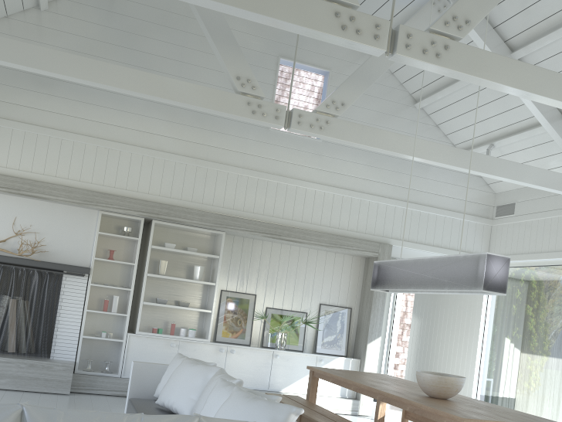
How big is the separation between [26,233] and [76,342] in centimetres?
142

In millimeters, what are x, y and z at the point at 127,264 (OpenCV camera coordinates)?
(-1936, 688, 8739)

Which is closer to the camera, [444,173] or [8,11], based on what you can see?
[8,11]

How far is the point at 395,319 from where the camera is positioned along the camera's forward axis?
1287cm

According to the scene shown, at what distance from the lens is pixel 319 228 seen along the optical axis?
928 cm

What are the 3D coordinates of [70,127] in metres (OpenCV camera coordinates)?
(-2.52, -0.98, 8.49)

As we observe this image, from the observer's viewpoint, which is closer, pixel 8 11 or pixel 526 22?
pixel 526 22

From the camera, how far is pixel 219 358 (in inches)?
345

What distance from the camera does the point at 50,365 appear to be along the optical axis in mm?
7842

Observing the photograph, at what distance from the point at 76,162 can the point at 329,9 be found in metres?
4.87

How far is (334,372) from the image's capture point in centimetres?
634

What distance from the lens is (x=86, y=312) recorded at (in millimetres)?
8357

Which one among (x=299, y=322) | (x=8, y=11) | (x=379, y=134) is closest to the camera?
(x=379, y=134)

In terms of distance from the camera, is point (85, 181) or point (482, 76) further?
point (85, 181)

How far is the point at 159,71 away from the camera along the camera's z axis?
29.2 feet

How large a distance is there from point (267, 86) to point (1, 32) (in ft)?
10.6

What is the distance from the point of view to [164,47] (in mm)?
8936

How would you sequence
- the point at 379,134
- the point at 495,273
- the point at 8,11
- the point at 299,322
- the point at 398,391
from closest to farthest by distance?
the point at 495,273, the point at 398,391, the point at 379,134, the point at 8,11, the point at 299,322

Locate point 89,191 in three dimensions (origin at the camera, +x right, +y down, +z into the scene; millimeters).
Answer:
(-2297, -224, 8400)

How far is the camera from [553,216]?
8.79m

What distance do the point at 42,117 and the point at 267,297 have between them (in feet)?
11.8

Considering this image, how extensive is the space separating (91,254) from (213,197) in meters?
1.67

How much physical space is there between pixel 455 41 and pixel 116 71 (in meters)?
3.15
